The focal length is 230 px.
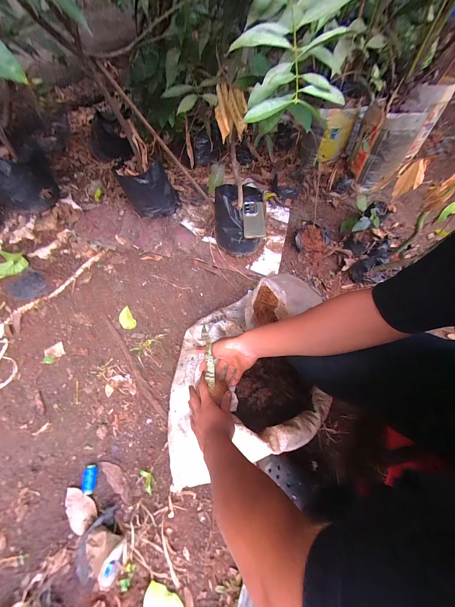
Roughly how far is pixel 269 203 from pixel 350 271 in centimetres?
48.4

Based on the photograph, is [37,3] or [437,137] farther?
[437,137]

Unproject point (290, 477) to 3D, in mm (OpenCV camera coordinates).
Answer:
(143, 395, 516)

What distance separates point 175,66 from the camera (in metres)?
0.776

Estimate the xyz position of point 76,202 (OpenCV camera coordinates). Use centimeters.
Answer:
(-69.9, -46.7, 105.1)

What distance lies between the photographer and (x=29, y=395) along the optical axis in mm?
644

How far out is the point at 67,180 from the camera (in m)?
1.165

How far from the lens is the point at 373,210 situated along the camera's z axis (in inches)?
40.49

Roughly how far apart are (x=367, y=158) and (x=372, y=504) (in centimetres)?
138.7

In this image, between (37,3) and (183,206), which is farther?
(183,206)

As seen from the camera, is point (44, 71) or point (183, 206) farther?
point (44, 71)

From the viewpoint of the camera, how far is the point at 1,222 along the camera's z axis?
0.992 meters

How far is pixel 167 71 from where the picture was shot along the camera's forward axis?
804 millimetres

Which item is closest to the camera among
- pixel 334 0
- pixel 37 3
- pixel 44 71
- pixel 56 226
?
pixel 334 0

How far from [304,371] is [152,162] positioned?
2.962 ft

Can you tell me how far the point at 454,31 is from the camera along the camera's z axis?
0.904 metres

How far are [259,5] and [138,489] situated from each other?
103.3 centimetres

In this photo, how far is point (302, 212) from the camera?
1109mm

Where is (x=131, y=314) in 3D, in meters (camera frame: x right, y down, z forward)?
(-0.324, 0.038, 0.767)

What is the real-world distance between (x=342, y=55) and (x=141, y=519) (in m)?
1.121

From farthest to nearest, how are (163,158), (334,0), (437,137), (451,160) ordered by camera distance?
(437,137)
(451,160)
(163,158)
(334,0)

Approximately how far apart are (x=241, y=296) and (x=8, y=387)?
2.488 feet

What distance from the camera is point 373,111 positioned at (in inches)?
41.13
